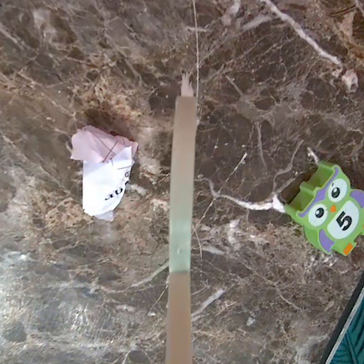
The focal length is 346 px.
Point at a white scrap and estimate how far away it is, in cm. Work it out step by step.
Pixel: (105, 172)
Edges: (84, 209), (108, 133)
Span in the image = sqrt((108 - 84)^2 + (209 - 133)^2) = 80 px
Physical span ≈ 4.8 cm
Distance = focal length * physical span / span in the image = 346 * 4.8 / 80 = 20.8 cm
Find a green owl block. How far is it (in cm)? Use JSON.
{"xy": [330, 209], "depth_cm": 27.4}
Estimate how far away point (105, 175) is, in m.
0.220
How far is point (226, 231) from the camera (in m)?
0.275
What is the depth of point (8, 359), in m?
0.256
